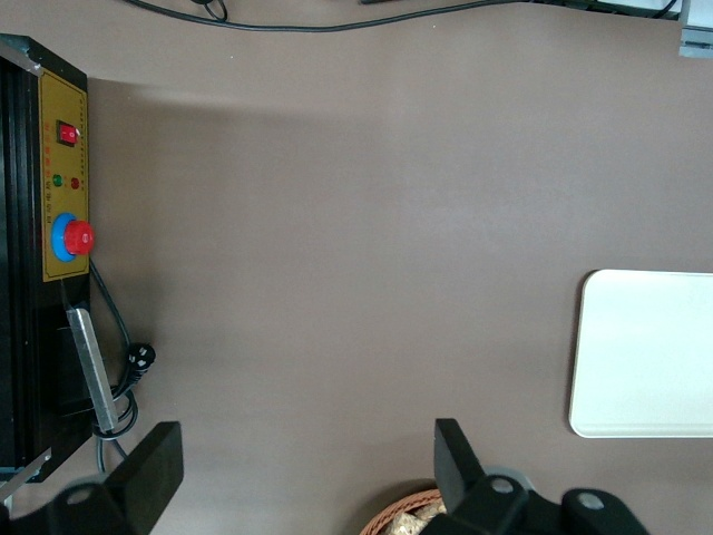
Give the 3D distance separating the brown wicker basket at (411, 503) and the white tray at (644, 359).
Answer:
Around 41.2cm.
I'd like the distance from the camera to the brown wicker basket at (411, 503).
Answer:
Around 60.5cm.
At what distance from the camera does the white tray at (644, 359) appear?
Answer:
Around 65.4cm.
